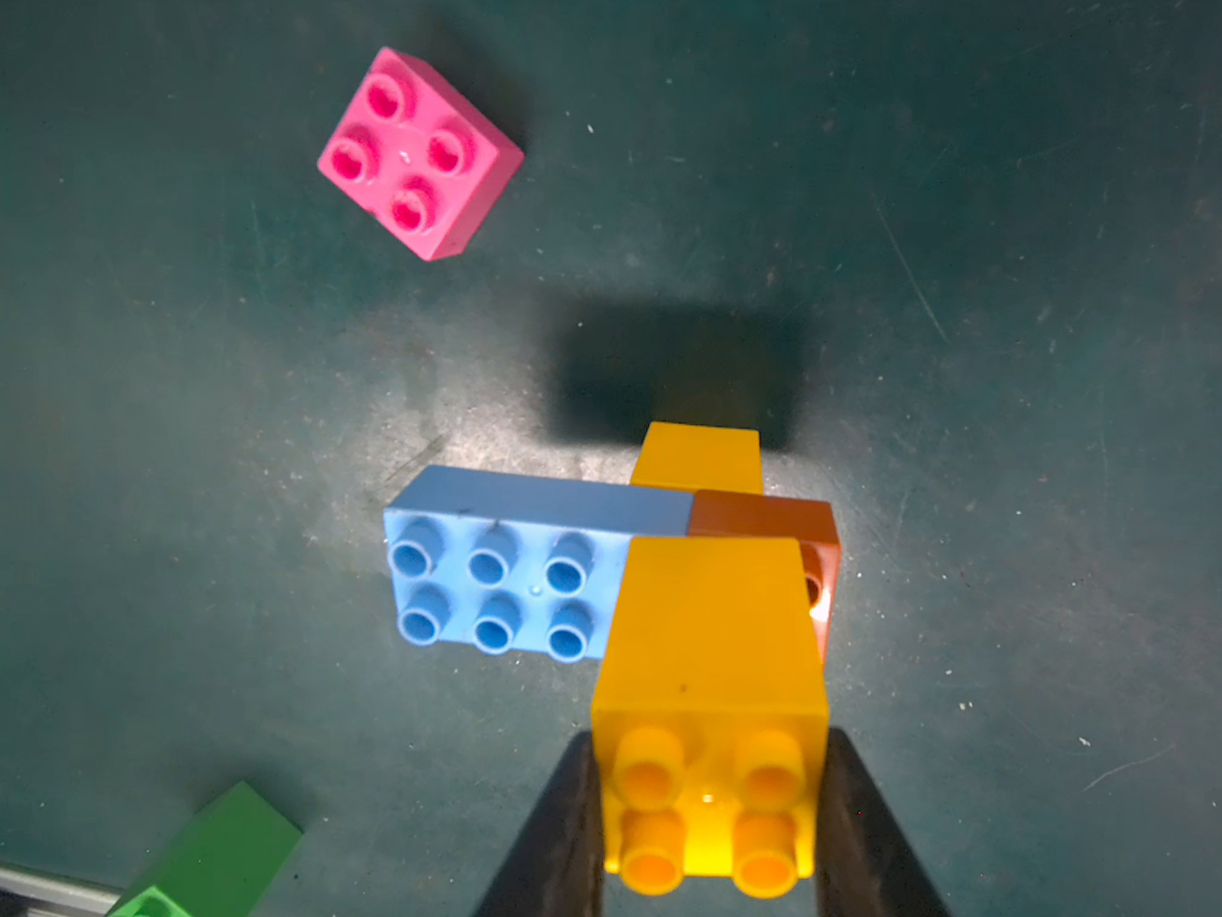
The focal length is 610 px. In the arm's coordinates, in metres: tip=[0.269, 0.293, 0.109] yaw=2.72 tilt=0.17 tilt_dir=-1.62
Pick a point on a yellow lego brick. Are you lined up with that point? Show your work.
Yellow lego brick: pixel (712, 710)
Spot straight below the gripper: (696, 771)
Offset right in the image ≈ 0.003 m
Offset up in the image ≈ 0.019 m
Image right, in the arm's axes = (cos(yaw), sin(yaw)) = (cos(2.72), sin(2.72)) = (-0.912, 0.409)
Image up, in the arm's axes = (-sin(yaw), cos(yaw)) = (-0.409, -0.912)
Move = offset right · image right + offset up · image up = 0.003 · (-0.912, 0.409) + 0.019 · (-0.409, -0.912) = (-0.011, -0.016) m
New position = tip + move = (0.269, 0.293) + (-0.011, -0.016) = (0.258, 0.277) m
Distance to move = √((-0.011)² + (-0.016)²) = 0.019 m
Lined up (within 0.02 m)? 0.019 < 0.02, so yes
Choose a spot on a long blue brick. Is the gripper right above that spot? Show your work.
Long blue brick: pixel (506, 550)
Spot straight below the gripper: (696, 771)
Offset right in the image ≈ -0.042 m
Offset up in the image ≈ 0.015 m
Image right, in the arm's axes = (cos(yaw), sin(yaw)) = (cos(2.72), sin(2.72)) = (-0.912, 0.409)
Image up, in the arm's axes = (-sin(yaw), cos(yaw)) = (-0.409, -0.912)
Move = offset right · image right + offset up · image up = -0.042 · (-0.912, 0.409) + 0.015 · (-0.409, -0.912) = (0.032, -0.031) m
New position = tip + move = (0.269, 0.293) + (0.032, -0.031) = (0.301, 0.262) m
Distance to move = √(0.032² + (-0.031)²) = 0.045 m
Lined up (within 0.02 m)? 0.045 ≥ 0.02, so no
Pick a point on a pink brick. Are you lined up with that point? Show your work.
Pink brick: pixel (415, 156)
Spot straight below the gripper: (696, 771)
Offset right in the image ≈ -0.071 m
Offset up in the image ≈ 0.090 m
Image right, in the arm's axes = (cos(yaw), sin(yaw)) = (cos(2.72), sin(2.72)) = (-0.912, 0.409)
Image up, in the arm's axes = (-sin(yaw), cos(yaw)) = (-0.409, -0.912)
Move = offset right · image right + offset up · image up = -0.071 · (-0.912, 0.409) + 0.090 · (-0.409, -0.912) = (0.028, -0.111) m
New position = tip + move = (0.269, 0.293) + (0.028, -0.111) = (0.297, 0.182) m
Distance to move = √(0.028² + (-0.111)²) = 0.114 m
Lined up (within 0.02 m)? 0.114 ≥ 0.02, so no
